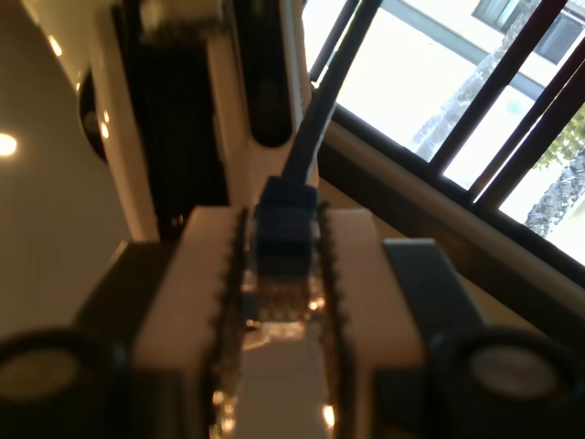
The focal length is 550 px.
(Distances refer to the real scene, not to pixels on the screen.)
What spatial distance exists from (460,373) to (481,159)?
216.4 centimetres

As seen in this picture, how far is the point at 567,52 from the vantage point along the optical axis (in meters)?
2.035

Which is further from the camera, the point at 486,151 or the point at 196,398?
the point at 486,151

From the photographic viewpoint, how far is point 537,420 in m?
0.061

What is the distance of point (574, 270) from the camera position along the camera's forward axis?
6.833ft

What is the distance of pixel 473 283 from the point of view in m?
2.082

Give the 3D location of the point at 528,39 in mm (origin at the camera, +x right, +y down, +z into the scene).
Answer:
(865, -665, 2037)

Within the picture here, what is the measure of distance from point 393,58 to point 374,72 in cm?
9.0

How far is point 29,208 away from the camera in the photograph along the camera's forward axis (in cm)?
174.8

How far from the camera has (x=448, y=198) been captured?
210.3cm

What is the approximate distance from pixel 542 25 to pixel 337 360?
226.8 centimetres

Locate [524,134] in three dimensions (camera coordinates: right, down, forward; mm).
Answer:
(869, -328, 2086)

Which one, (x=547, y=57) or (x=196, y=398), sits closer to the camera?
(x=196, y=398)

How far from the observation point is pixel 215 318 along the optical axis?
3.24 inches

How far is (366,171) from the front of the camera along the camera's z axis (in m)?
2.041

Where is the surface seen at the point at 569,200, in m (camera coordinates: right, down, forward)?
(1.082, -0.087, 2.180)

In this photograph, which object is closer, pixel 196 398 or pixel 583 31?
pixel 196 398

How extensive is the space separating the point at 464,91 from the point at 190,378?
2.198 m

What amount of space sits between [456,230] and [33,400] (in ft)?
6.720

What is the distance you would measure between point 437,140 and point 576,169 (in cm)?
56.9

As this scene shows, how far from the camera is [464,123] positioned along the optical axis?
6.838 feet
